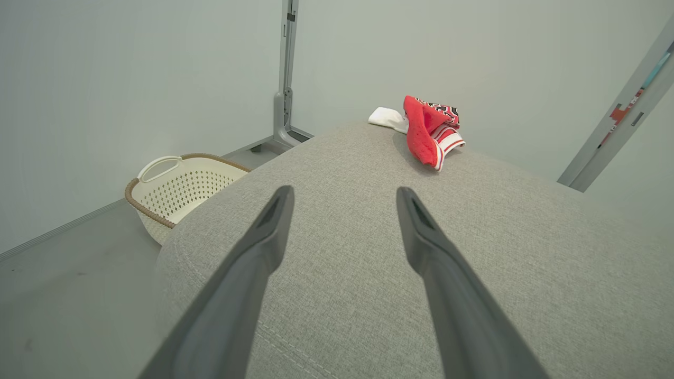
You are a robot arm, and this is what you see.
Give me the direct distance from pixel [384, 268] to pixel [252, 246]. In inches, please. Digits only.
7.5
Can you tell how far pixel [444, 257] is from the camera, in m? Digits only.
0.071
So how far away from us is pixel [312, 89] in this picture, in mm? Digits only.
971
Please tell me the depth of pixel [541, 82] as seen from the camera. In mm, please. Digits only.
631
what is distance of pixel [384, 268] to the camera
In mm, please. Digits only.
246
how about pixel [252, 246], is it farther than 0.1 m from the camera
no
